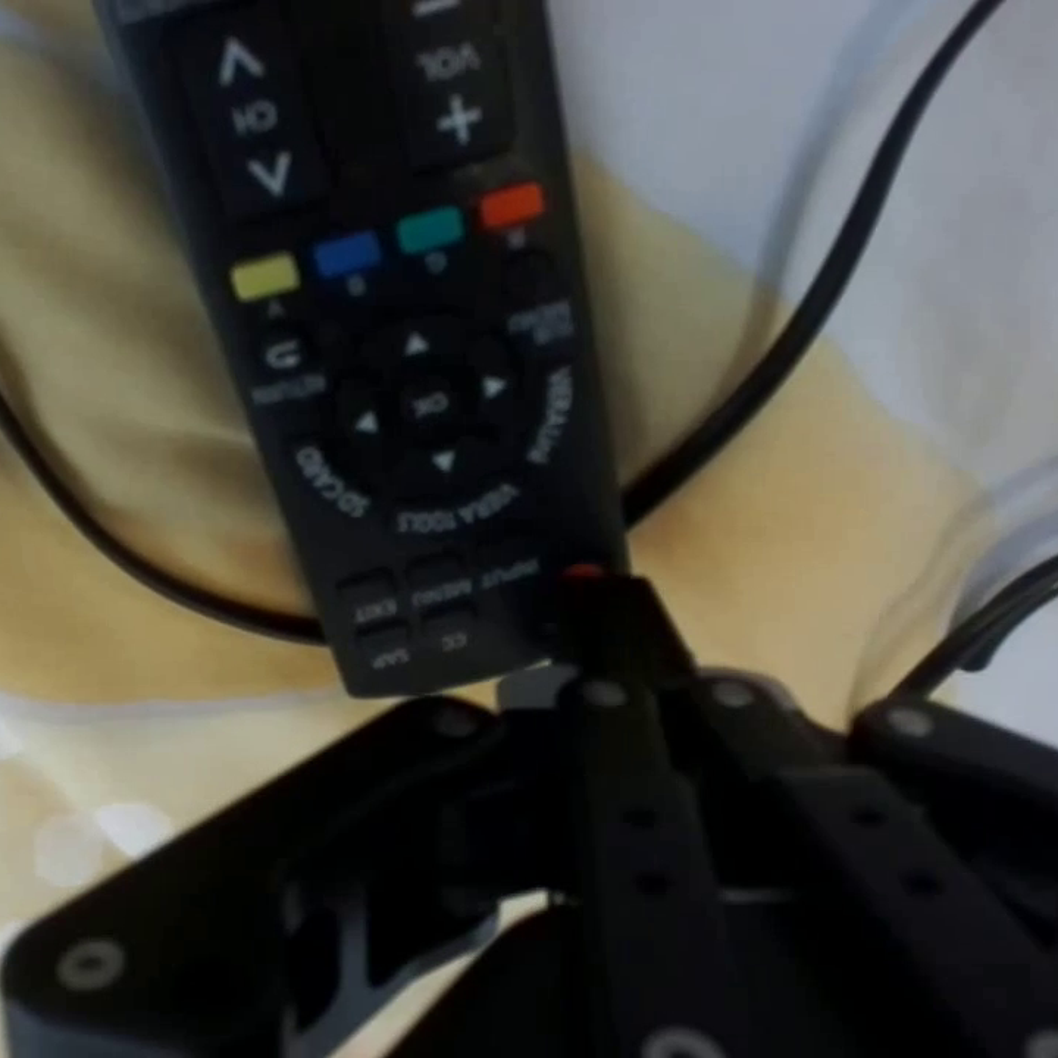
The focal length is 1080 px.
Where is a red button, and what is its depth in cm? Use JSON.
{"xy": [585, 575], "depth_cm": 16.4}
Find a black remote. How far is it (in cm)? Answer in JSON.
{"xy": [425, 469], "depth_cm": 15.1}
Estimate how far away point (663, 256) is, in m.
0.155
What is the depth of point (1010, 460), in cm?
18.3
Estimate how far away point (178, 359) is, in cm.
15.2
